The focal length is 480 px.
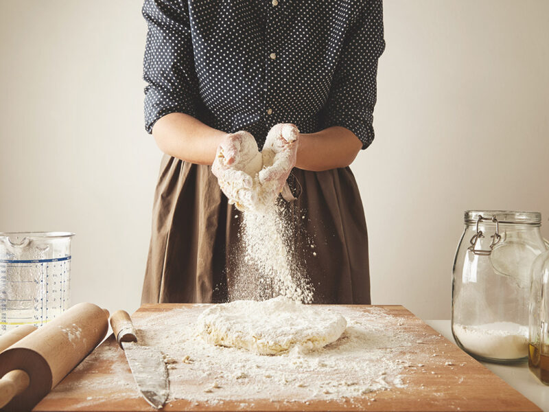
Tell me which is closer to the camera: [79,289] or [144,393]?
[144,393]

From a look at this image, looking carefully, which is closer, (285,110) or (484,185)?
(285,110)

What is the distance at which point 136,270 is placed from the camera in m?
2.29

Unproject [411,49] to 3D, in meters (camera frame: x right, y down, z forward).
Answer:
(0.63, -0.72, 2.22)

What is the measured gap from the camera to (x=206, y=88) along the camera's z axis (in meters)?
1.25

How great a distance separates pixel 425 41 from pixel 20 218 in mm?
2030

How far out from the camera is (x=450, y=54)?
223 centimetres

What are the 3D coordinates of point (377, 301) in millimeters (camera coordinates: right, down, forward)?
(501, 461, 2344)

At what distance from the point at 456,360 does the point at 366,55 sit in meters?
0.84

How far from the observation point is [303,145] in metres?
1.12

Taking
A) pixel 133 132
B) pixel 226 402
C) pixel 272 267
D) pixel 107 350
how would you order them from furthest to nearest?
pixel 133 132 → pixel 272 267 → pixel 107 350 → pixel 226 402

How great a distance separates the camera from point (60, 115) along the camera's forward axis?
2.19 m

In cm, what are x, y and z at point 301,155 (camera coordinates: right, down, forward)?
(6, -12, 114)

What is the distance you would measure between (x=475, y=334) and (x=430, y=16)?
1818mm

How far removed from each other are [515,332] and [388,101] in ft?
5.37

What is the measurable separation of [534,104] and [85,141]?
2091 millimetres

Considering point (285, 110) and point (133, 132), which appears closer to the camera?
point (285, 110)

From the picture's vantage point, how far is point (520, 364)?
30.9 inches

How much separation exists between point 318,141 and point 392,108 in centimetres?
121

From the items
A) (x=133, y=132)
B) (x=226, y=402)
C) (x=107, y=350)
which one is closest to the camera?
(x=226, y=402)

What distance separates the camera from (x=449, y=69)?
224 cm

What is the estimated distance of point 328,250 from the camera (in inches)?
51.3

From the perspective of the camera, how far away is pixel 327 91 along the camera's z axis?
4.28 feet
